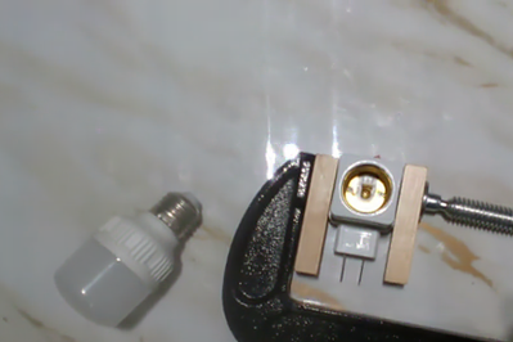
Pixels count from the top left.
<question>Before I do anything, I need to know how wide the light bulb at (x=126, y=257) is. In cm, please.</question>
<answer>That'd be about 4.6 cm.</answer>
<question>Measure longest side of the light bulb at (x=126, y=257). In cm, please.</question>
<answer>Looks like 9.7 cm.</answer>
<question>Estimate how far from the lens the black C-clamp at (x=293, y=320) is. In cm, please.</question>
<answer>About 36.7 cm.</answer>
<question>Report the depth value at the light bulb at (x=126, y=257). In cm, please.</question>
<answer>Estimated at 33.2 cm.</answer>
